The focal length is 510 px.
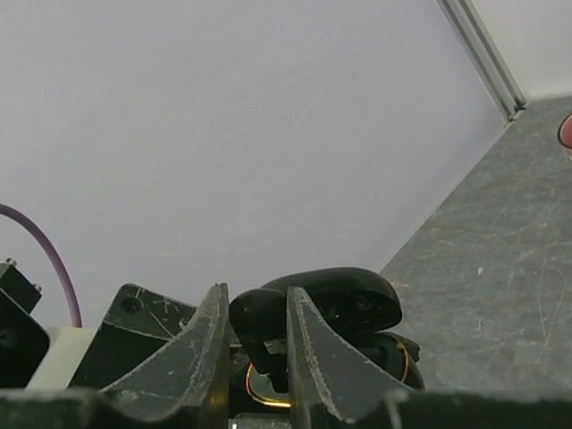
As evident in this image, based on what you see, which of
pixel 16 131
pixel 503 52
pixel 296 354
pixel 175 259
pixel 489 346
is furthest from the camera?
pixel 503 52

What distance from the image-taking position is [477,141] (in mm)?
856

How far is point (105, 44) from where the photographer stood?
600 mm

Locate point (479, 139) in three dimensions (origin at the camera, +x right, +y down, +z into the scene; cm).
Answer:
(32.1, -12.4, 85.5)

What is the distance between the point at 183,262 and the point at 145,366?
58.8 cm

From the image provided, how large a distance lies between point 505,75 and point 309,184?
1.258ft

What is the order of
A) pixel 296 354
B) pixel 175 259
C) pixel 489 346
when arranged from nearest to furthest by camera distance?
pixel 296 354 → pixel 489 346 → pixel 175 259

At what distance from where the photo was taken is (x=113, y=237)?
2.046 ft

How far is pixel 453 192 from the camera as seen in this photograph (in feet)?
2.423

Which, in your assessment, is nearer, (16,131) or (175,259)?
(16,131)

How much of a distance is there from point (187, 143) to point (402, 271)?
32.6 cm

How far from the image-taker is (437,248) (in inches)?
26.02

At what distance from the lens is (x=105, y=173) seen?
61.3 cm

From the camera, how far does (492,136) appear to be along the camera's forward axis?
862 millimetres

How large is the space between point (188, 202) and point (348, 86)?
288mm

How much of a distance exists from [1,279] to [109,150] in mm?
438

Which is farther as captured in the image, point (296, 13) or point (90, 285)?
point (296, 13)

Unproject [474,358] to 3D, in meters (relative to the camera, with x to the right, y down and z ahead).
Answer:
(0.180, 0.139, 0.488)

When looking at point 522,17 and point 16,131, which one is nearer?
point 16,131

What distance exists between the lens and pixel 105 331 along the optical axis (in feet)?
0.651

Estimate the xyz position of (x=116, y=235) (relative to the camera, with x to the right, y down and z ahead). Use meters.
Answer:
(-0.212, 0.026, 0.625)

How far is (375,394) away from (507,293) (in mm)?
504

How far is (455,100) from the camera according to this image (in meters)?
0.826
